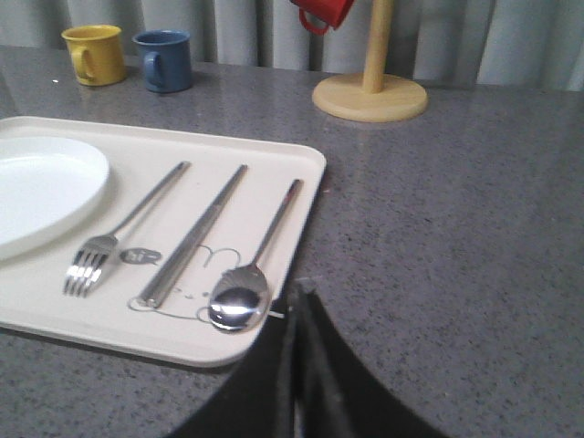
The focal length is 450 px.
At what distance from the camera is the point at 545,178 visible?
0.428 metres

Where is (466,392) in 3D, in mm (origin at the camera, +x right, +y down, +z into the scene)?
(96, 99, 244)

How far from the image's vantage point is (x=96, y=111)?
0.553 metres

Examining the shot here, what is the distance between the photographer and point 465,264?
32.8 cm

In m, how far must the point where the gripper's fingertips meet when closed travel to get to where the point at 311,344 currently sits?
0.029

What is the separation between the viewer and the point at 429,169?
1.451 ft

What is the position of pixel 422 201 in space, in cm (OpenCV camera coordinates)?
(11.7, -0.6, 39.5)

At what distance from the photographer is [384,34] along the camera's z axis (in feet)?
1.782

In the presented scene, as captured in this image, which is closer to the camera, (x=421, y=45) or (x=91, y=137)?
(x=91, y=137)

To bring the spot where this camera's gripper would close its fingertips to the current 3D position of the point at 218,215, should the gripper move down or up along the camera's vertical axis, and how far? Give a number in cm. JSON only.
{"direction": "up", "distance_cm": 2.6}

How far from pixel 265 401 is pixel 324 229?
0.964ft

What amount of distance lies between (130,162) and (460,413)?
0.357 metres

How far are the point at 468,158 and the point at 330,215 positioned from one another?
179 mm

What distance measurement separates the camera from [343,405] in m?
0.068

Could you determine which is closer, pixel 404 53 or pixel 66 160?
pixel 66 160

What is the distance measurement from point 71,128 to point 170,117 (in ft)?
0.354

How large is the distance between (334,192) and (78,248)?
0.215 m

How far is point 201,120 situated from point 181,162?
0.108 metres

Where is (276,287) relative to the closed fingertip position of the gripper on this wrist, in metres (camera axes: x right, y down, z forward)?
(-0.012, 0.020, 0.177)

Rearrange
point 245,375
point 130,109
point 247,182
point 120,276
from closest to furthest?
1. point 245,375
2. point 120,276
3. point 247,182
4. point 130,109

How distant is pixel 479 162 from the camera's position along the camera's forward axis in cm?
45.3

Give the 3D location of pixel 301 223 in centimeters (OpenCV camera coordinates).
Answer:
(1.0, 1.1, 34.8)

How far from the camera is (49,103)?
0.570 metres

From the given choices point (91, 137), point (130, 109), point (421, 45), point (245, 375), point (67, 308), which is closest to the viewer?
point (245, 375)

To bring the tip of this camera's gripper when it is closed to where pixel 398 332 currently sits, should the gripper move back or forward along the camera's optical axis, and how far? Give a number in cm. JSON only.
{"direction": "forward", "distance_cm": 16.1}

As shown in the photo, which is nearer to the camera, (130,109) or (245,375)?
(245,375)

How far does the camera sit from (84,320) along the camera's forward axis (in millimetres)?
283
